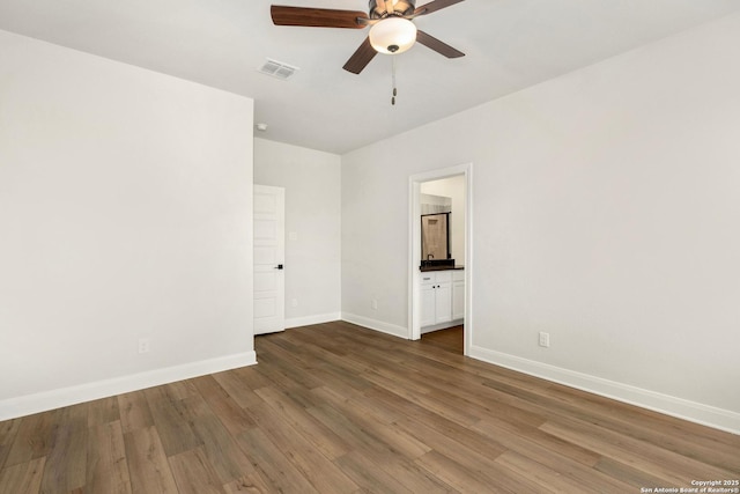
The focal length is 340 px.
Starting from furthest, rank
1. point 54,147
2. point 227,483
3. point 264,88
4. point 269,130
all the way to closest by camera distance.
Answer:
point 269,130
point 264,88
point 54,147
point 227,483

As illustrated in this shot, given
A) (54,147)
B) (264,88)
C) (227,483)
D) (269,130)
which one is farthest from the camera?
(269,130)

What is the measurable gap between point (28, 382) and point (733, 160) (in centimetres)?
524

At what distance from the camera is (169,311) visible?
10.2 ft

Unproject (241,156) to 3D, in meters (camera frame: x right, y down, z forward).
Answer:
(-1.36, -0.95, 3.53)

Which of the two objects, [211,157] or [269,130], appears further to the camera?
[269,130]

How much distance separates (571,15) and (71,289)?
4210mm

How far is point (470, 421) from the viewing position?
93.8 inches

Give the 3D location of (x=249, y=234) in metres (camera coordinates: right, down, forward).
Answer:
(-1.29, -0.14, 3.57)

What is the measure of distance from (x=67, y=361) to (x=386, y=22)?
11.0 ft

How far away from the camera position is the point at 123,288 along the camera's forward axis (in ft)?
9.50

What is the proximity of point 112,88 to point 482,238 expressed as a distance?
374cm

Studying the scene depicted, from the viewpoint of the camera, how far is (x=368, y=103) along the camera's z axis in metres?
3.62

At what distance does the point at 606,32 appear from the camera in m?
2.43

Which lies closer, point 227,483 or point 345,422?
point 227,483

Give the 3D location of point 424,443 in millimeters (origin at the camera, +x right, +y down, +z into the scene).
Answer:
(348, 1244, 2123)

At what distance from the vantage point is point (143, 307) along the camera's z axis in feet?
9.81

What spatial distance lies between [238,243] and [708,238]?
3902 millimetres

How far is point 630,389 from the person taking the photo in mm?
2641

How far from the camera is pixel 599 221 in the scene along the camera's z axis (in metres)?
2.82

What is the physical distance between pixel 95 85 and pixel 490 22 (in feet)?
10.4

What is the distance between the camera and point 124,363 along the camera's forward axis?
2.89m

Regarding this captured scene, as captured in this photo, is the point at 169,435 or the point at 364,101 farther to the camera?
the point at 364,101
